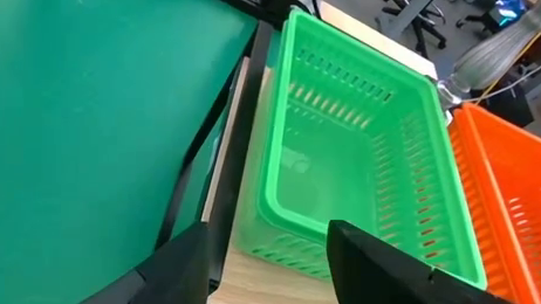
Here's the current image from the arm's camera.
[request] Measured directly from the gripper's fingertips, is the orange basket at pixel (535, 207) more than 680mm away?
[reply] no
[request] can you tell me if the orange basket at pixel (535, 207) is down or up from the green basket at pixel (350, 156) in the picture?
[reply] down
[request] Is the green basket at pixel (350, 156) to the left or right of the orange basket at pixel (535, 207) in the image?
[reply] left
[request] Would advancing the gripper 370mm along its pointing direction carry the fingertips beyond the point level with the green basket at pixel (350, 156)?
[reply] yes
